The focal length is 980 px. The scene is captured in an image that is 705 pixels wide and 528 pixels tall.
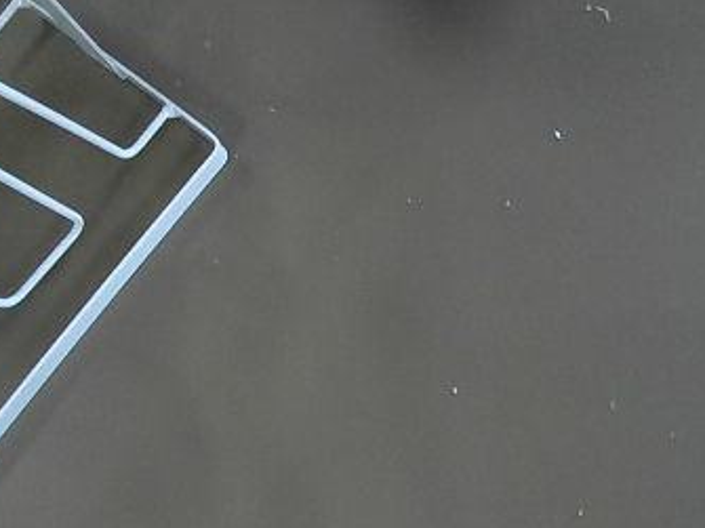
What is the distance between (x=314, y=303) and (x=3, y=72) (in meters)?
0.159

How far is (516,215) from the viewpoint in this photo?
0.383 metres

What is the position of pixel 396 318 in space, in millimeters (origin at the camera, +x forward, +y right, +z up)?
(380, 17, -21)

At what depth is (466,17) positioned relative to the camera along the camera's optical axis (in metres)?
0.400

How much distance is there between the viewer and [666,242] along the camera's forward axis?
0.375 meters

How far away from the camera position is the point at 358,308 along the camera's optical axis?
0.382 metres

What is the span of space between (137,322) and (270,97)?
0.104 metres

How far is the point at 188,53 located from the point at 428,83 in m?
0.098

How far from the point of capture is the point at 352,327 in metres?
0.381

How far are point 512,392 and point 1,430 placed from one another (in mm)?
196

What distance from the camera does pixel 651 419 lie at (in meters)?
0.364

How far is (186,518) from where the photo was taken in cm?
37.4

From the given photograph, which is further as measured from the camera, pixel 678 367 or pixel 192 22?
pixel 192 22

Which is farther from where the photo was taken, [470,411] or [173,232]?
[173,232]

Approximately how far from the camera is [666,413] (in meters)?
0.363

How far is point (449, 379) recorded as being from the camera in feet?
1.226

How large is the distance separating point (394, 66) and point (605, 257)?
114 millimetres

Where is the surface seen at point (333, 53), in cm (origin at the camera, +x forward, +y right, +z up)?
(40.2, -0.7, 8.5)

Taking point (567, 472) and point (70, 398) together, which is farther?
point (70, 398)

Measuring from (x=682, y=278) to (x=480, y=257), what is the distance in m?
0.079

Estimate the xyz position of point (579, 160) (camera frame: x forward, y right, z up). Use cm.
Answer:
(38.4, 9.0, 4.1)
